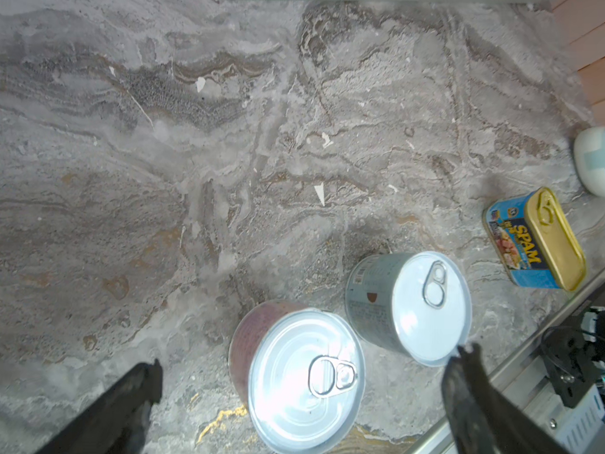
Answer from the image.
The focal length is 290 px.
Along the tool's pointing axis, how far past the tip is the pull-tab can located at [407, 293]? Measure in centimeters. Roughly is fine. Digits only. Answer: 10
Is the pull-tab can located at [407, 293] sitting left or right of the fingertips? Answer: right
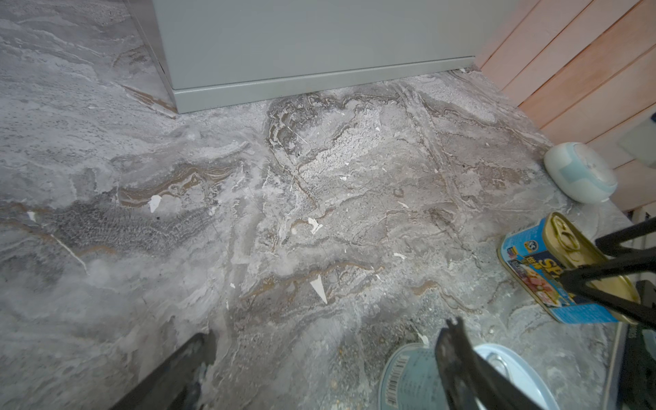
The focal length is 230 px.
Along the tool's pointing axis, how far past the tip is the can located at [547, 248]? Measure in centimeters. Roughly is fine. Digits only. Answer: 11
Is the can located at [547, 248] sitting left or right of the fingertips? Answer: right
